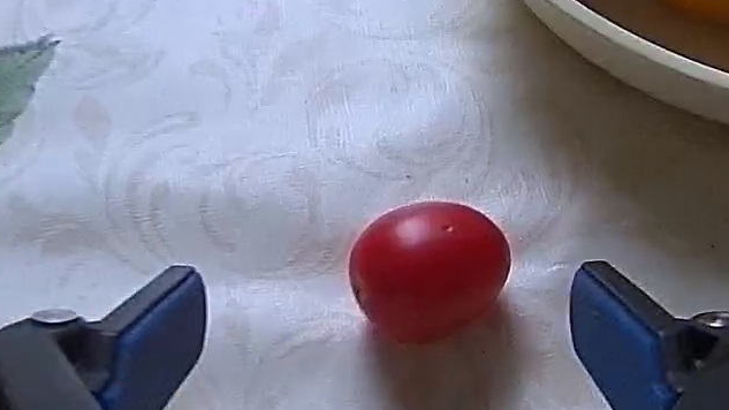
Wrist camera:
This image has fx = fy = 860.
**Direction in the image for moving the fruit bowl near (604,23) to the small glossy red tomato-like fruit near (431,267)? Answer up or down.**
Down.

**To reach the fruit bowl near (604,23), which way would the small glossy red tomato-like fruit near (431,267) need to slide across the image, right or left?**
Right.

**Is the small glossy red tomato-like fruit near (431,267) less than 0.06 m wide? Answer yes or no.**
Yes.

